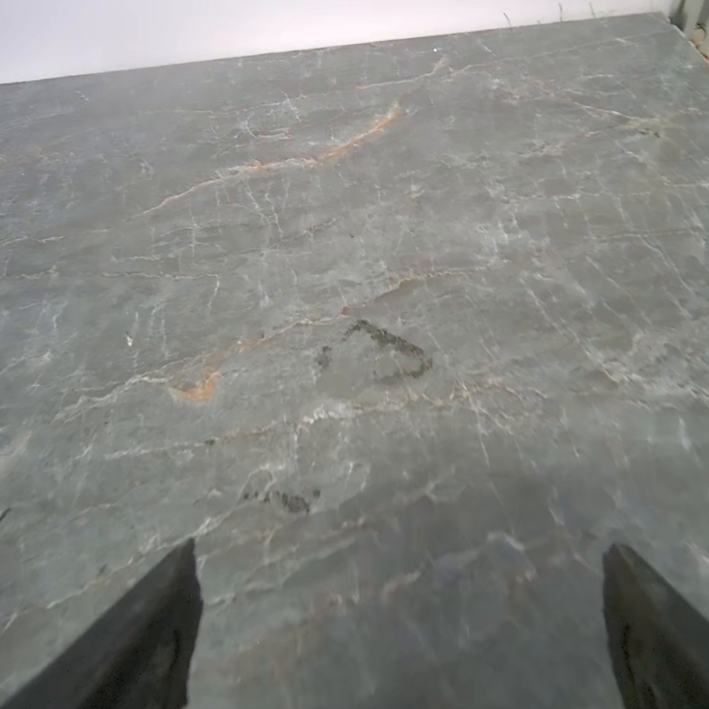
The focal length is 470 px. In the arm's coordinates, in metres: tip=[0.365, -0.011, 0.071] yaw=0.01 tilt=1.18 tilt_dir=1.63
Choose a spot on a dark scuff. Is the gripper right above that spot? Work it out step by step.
Dark scuff: pixel (386, 352)
Going straight down, the gripper lands at: (415, 626)
Error right in the image ≈ -0.010 m
Error up in the image ≈ 0.094 m
Image right, in the arm's axes = (cos(yaw), sin(yaw)) = (cos(0.01), sin(0.01)) = (1.000, 0.010)
Image up, in the arm's axes = (-sin(yaw), cos(yaw)) = (-0.010, 1.000)
Move = error right * image right + error up * image up = -0.010 * (1.000, 0.010) + 0.094 * (-0.010, 1.000) = (-0.011, 0.094) m
Target = tip + move = (0.365, -0.011) + (-0.011, 0.094) = (0.354, 0.083) m
Length of the move = sqrt((-0.011)^2 + 0.094^2) = 0.095 m
Lined up (within 0.02 m)? 0.095 >= 0.02, so no
